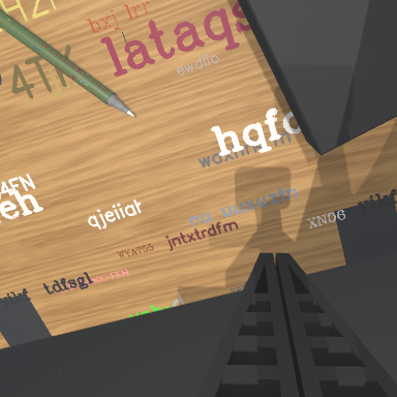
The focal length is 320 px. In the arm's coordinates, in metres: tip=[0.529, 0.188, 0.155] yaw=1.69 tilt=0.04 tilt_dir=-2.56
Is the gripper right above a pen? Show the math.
Pen: at (48, 54)
Going straight down, the gripper lands at: (263, 195)
Error right in the image ≈ -0.113 m
Error up in the image ≈ 0.079 m
Image right, in the arm's axes = (cos(yaw), sin(yaw)) = (cos(1.69), sin(1.69)) = (-0.119, 0.993)
Image up, in the arm's axes = (-sin(yaw), cos(yaw)) = (-0.993, -0.119)
Move = error right × image right + error up × image up = -0.113 × (-0.119, 0.993) + 0.079 × (-0.993, -0.119) = (-0.065, -0.122) m
Goal = tip + move = (0.529, 0.188) + (-0.065, -0.122) = (0.464, 0.066) m
Length of the move = √((-0.065)² + (-0.122)²) = 0.138 m
Lined up (within 0.02 m)? 0.138 ≥ 0.02, so no
